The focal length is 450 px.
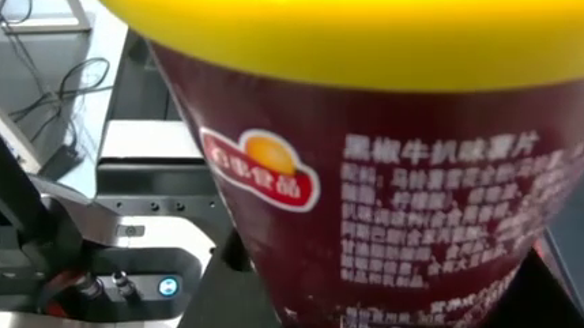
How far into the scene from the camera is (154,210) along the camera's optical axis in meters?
0.459

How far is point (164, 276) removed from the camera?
420 millimetres

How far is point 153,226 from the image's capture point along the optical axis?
43.4cm

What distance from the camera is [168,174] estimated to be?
1.586 ft

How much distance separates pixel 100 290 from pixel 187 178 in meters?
0.136

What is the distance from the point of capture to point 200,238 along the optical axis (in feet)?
1.410

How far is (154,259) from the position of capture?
42.1 centimetres

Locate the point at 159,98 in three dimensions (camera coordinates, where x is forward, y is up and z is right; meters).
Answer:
(0.535, 0.078, -0.156)

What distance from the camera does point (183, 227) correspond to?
0.435 meters

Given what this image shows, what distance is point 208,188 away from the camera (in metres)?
0.480

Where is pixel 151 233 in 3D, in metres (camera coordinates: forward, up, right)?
(0.428, -0.065, -0.131)
